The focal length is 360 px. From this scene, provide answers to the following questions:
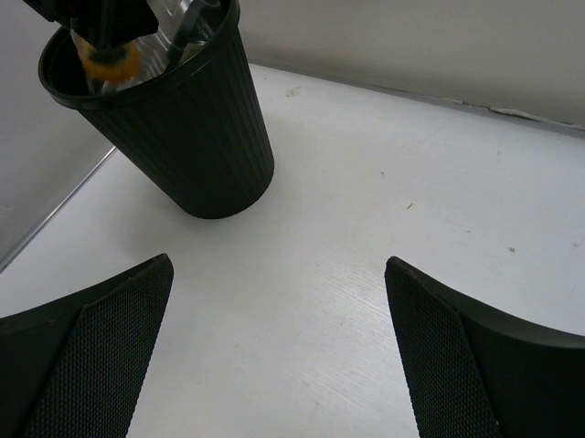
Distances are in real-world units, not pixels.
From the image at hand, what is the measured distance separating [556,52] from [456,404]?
583mm

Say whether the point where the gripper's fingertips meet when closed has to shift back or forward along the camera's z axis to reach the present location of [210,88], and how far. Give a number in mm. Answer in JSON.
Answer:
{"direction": "forward", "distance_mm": 224}

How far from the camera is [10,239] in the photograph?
693mm

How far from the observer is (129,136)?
1.253ft

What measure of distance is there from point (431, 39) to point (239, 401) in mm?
596

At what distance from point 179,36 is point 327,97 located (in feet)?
1.14

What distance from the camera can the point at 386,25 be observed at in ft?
1.90

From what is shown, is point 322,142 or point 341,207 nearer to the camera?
point 341,207

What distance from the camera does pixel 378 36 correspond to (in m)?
0.60

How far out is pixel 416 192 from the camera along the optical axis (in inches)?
20.69

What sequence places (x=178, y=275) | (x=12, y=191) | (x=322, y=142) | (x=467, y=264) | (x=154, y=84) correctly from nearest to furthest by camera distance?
(x=154, y=84) → (x=467, y=264) → (x=178, y=275) → (x=322, y=142) → (x=12, y=191)

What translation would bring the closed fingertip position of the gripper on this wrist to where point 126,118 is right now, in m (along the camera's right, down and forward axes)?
(-0.159, -0.122, 0.203)

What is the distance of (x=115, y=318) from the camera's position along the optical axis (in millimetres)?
104

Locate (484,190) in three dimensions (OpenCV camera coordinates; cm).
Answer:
(27.3, -4.9, 50.5)

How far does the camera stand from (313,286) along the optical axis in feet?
1.59

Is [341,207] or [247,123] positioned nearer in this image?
[247,123]

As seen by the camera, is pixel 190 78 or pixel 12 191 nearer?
pixel 190 78

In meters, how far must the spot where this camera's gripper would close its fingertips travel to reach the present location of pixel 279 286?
0.35

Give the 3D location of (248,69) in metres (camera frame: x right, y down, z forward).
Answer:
(-0.054, -0.188, 0.434)

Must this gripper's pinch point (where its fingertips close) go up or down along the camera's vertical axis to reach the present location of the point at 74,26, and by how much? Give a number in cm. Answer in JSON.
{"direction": "up", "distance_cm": 18.2}

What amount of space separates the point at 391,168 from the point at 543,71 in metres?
0.25

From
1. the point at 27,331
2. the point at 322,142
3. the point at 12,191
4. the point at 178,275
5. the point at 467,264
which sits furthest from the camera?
the point at 12,191

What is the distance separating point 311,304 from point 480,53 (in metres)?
0.45

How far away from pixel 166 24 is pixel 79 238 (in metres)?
0.41

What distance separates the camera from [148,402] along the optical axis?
451 mm

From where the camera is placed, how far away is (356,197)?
0.54 metres

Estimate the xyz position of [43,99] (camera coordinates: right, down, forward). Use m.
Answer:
(-0.459, -0.231, 0.651)
